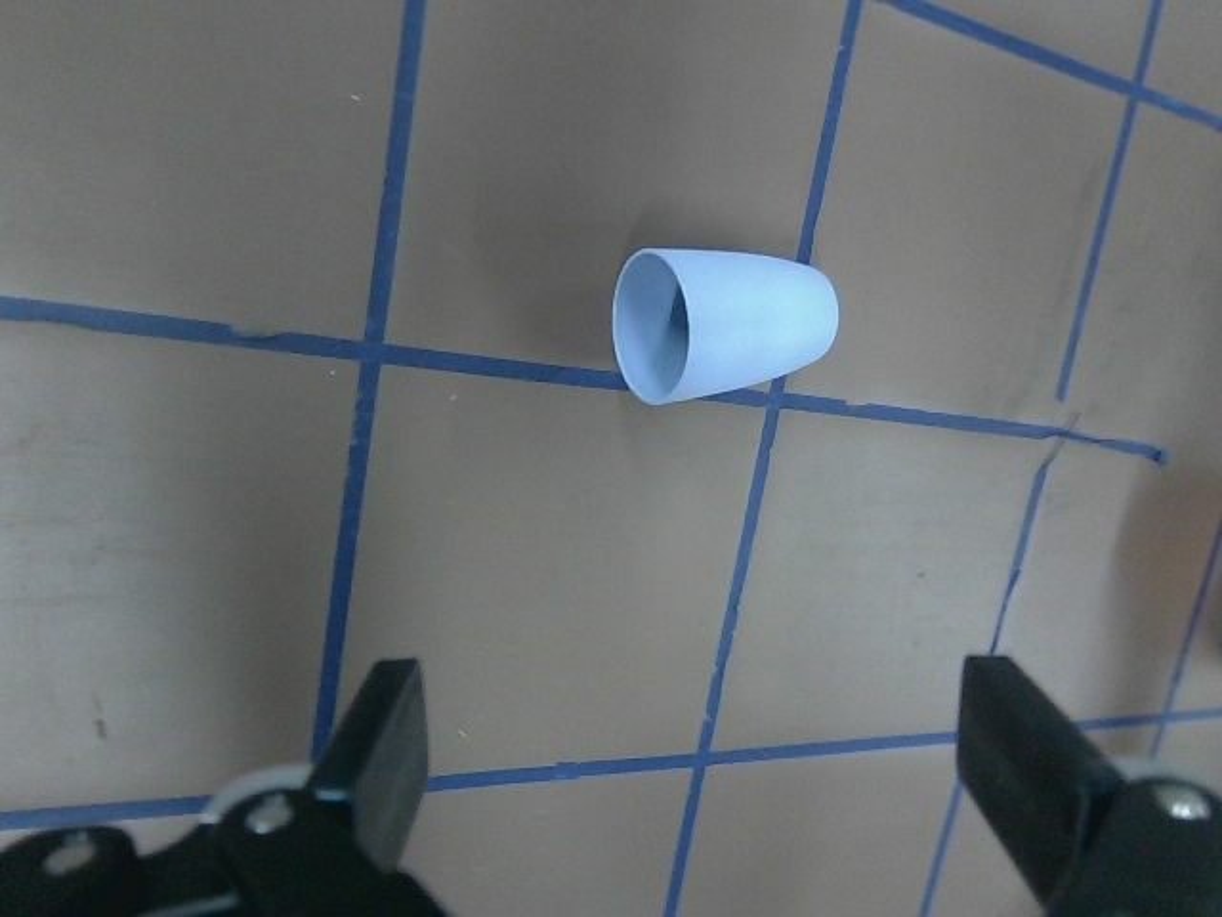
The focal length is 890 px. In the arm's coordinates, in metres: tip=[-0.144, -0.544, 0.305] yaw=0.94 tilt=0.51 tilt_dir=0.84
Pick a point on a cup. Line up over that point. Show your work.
Cup: pixel (707, 323)
Going straight down, the gripper lands at: (343, 393)
Gap right in the picture ≈ 0.157 m
Gap up in the picture ≈ 0.029 m
Picture right, in the arm's axes = (cos(yaw), sin(yaw)) = (cos(0.94), sin(0.94)) = (0.590, 0.808)
Picture up, in the arm's axes = (-sin(yaw), cos(yaw)) = (-0.808, 0.590)
Move = gap right * picture right + gap up * picture up = 0.157 * (0.590, 0.808) + 0.029 * (-0.808, 0.590) = (0.069, 0.144) m
New position = tip + move = (-0.144, -0.544) + (0.069, 0.144) = (-0.075, -0.400) m
Length of the move = sqrt(0.069^2 + 0.144^2) = 0.160 m
Lined up to begin with (within 0.02 m)? 0.160 >= 0.02, so no
